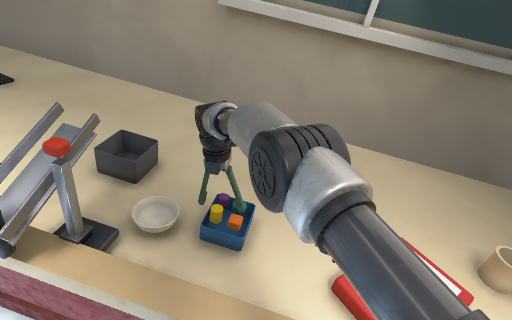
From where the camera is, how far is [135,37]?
182.5 cm

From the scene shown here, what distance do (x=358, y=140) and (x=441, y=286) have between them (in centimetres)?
166.8

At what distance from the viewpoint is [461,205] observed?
115.6 centimetres

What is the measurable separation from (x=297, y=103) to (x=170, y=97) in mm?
745

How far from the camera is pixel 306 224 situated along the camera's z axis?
30.2 cm

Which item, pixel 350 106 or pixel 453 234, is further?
pixel 350 106

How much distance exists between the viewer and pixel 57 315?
1311mm

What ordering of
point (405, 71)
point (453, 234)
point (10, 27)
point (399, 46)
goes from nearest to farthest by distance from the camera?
point (453, 234), point (399, 46), point (405, 71), point (10, 27)

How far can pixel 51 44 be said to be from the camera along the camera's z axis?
199.9cm

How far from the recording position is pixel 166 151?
43.12 inches

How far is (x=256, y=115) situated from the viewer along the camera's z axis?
418 mm

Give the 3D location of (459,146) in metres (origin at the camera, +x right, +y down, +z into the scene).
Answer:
(1.153, -0.077, 1.683)

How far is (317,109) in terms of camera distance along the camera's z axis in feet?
5.827

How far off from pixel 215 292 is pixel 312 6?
1423mm

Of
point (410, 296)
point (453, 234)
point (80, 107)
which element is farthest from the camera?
point (80, 107)

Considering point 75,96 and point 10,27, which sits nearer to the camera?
point 75,96

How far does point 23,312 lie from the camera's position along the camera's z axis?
1347 mm

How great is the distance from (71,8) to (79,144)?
1.663m

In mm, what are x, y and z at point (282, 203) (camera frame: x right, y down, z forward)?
(30, 49, 333)

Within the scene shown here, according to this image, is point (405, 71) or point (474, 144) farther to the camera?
point (474, 144)

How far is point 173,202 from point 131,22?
4.710 ft

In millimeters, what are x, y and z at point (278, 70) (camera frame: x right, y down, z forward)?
(130, -516, 1713)

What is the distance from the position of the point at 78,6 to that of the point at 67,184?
172.1 centimetres
